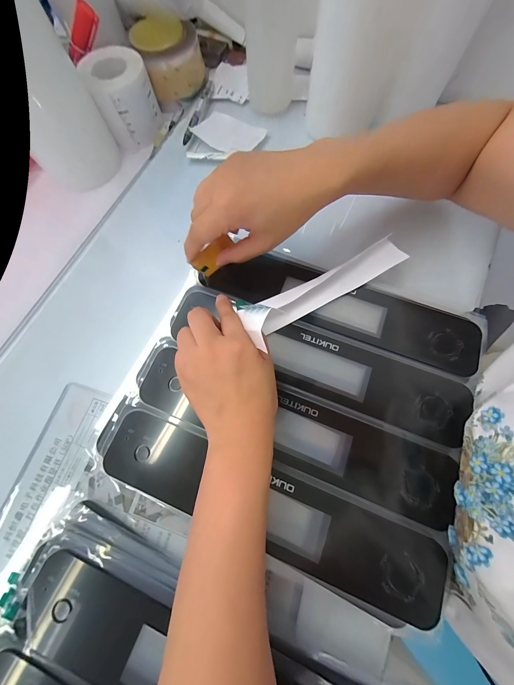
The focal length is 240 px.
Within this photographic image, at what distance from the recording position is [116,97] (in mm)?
325

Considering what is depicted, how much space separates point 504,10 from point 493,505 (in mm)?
564

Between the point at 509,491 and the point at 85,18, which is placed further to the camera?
the point at 85,18

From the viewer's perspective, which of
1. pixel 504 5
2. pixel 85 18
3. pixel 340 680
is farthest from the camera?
pixel 85 18

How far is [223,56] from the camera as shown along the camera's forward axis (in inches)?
16.64

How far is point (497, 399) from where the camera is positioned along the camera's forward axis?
0.18 m

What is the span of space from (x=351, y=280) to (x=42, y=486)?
15.54 inches

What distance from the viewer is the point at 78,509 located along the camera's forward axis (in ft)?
0.76

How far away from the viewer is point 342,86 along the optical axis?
44.0cm

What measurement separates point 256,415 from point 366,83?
0.61 m

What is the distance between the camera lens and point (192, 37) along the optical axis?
0.37 metres

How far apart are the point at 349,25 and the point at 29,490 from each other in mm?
711

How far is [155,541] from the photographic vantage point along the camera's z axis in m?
0.23

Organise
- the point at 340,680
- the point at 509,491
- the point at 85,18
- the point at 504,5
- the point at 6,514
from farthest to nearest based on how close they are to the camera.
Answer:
the point at 85,18 → the point at 504,5 → the point at 6,514 → the point at 340,680 → the point at 509,491

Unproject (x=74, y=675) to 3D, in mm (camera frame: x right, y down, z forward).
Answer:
(-139, 254, 182)

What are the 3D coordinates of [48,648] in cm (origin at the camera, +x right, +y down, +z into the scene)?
(-16.0, 23.5, 18.5)

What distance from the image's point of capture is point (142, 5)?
0.35 meters

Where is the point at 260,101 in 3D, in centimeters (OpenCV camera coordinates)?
(0.5, -39.7, 39.5)

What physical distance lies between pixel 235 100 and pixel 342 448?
1.774 ft

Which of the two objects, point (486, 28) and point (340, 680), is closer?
point (340, 680)

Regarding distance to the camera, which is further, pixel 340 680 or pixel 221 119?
pixel 221 119

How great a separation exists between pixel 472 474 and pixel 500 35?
0.57 m

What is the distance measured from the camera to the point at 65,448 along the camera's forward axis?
0.854 ft
